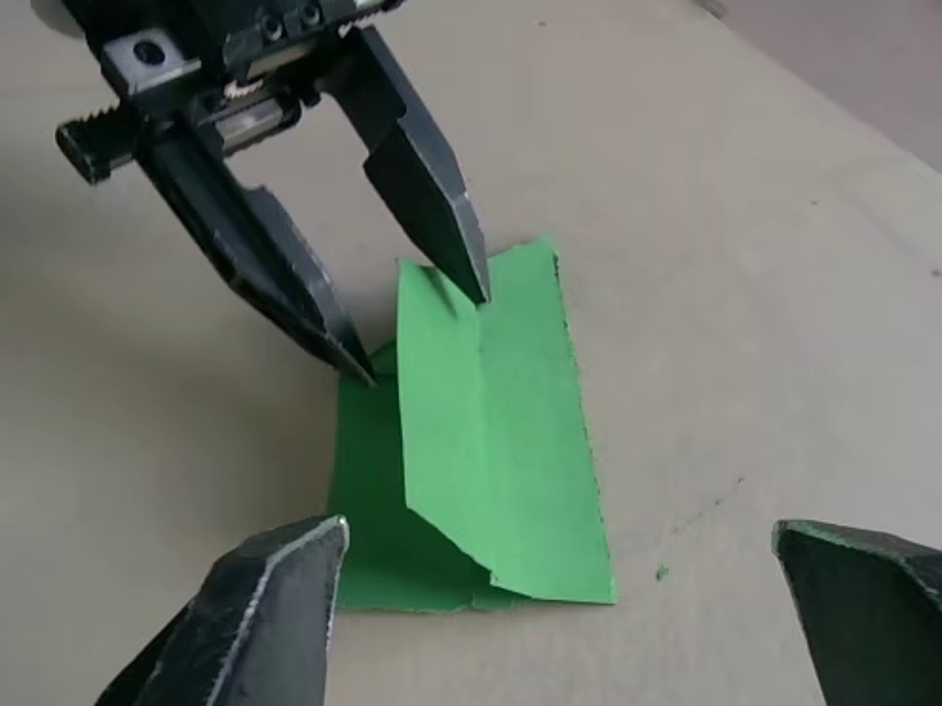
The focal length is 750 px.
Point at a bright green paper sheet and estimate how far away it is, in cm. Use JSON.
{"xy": [464, 488], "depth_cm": 18.0}
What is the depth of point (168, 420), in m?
0.196
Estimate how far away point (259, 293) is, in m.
0.169
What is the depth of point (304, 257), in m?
0.173
